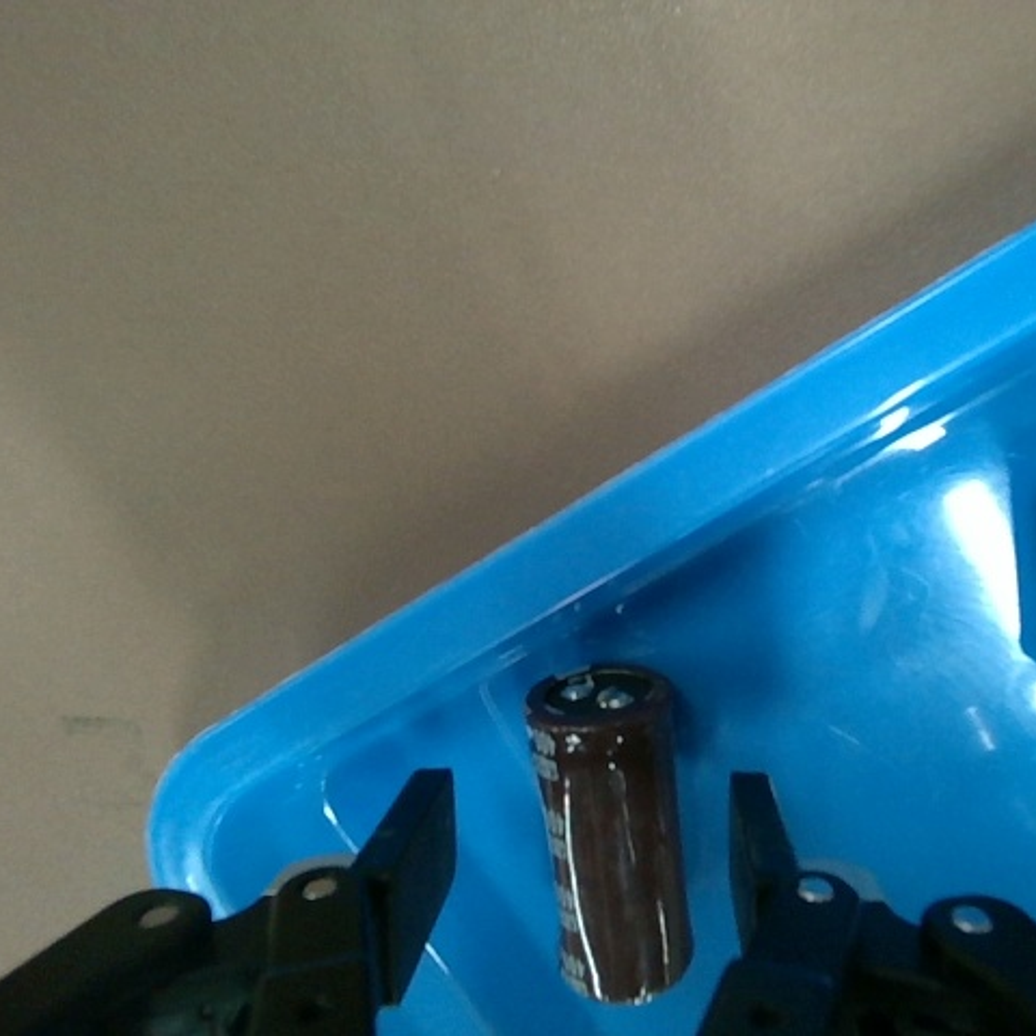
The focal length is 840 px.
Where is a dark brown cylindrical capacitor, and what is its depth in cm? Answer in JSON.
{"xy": [598, 721], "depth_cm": 14.5}
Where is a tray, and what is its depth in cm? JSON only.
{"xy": [838, 566], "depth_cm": 16.4}
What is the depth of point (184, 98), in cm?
16.0
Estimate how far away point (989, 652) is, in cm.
16.6
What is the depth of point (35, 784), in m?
0.202
